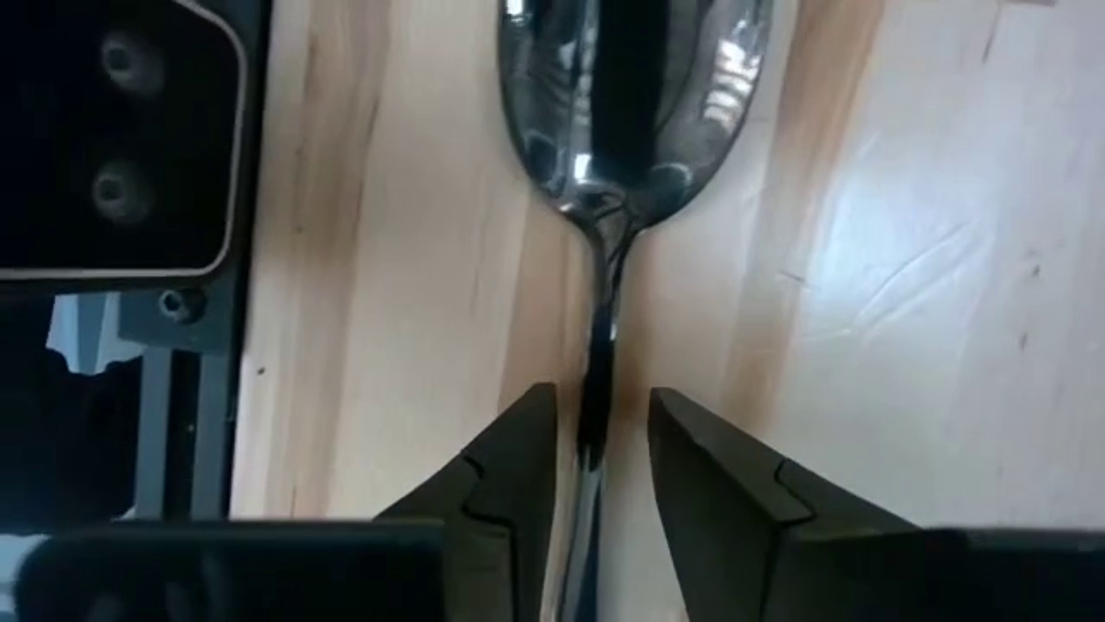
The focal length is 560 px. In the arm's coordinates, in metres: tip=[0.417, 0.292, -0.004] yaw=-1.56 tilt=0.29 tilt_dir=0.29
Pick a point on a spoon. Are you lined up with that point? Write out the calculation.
Spoon: at (627, 71)
Spot straight below the gripper: (607, 411)
Offset right in the picture ≈ 0.003 m
Offset up in the picture ≈ 0.060 m
Picture right, in the arm's axes = (cos(yaw), sin(yaw)) = (cos(-1.56), sin(-1.56)) = (0.011, -1.000)
Picture up, in the arm's axes = (-sin(yaw), cos(yaw)) = (1.000, 0.011)
Move = offset right × picture right + offset up × picture up = 0.003 × (0.011, -1.000) + 0.060 × (1.000, 0.011) = (0.060, -0.002) m
Goal = tip + move = (0.417, 0.292) + (0.060, -0.002) = (0.477, 0.290) m
Length of the move = √(0.060² + (-0.002)²) = 0.060 m
Lined up (within 0.02 m)? 0.060 ≥ 0.02, so no
